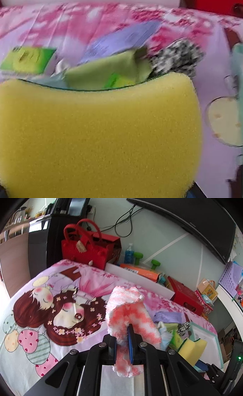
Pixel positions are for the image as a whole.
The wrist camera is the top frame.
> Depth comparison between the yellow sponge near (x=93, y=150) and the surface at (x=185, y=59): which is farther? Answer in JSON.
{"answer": "surface at (x=185, y=59)"}
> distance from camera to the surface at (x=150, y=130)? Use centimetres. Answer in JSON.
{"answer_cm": 9.1}
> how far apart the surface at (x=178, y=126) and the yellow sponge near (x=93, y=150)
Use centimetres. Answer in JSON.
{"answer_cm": 3.8}
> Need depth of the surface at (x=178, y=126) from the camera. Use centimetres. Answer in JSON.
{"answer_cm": 9.2}
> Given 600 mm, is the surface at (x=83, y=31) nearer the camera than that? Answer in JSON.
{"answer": true}
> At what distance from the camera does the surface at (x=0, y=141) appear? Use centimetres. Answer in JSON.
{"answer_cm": 8.5}
